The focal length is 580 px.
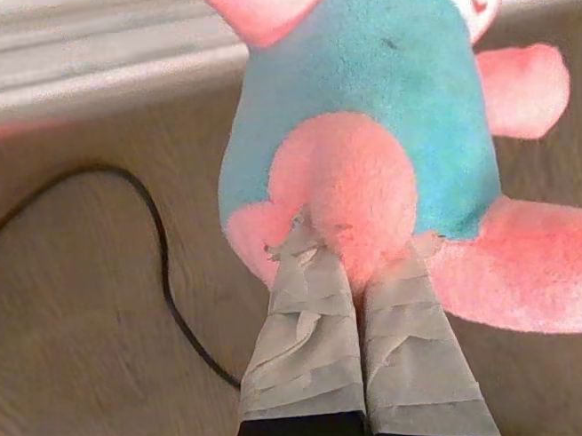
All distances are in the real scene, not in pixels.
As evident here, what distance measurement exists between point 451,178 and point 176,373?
2.021 feet

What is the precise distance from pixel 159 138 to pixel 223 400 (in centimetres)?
34.0

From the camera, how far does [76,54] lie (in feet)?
2.111

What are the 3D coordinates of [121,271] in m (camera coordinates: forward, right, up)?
(0.692, -0.205, -0.065)

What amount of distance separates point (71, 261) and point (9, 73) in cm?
21.8

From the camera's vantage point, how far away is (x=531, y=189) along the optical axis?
907mm

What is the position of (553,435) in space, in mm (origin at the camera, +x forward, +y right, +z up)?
(861, 404, -335)

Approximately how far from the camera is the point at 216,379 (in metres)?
0.711

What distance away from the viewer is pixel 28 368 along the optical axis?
0.646m

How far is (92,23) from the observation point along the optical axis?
0.652 metres

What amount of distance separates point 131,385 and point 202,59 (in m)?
0.399

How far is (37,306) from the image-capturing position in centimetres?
65.8

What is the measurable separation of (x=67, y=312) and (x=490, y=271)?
2.025ft

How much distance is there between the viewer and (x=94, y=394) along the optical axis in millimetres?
664

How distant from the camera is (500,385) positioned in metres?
0.843

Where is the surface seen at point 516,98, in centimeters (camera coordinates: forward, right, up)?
(18.7, 7.3, 3.9)

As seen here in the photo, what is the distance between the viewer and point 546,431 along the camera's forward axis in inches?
33.82

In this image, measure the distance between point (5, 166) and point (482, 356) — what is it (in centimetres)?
69.3

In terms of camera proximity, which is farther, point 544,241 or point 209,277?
point 209,277

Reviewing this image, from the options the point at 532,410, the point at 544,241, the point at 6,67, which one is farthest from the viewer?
the point at 532,410

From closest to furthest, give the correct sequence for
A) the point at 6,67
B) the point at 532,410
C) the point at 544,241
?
1. the point at 544,241
2. the point at 6,67
3. the point at 532,410

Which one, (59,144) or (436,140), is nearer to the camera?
(436,140)

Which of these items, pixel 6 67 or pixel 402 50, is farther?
pixel 6 67
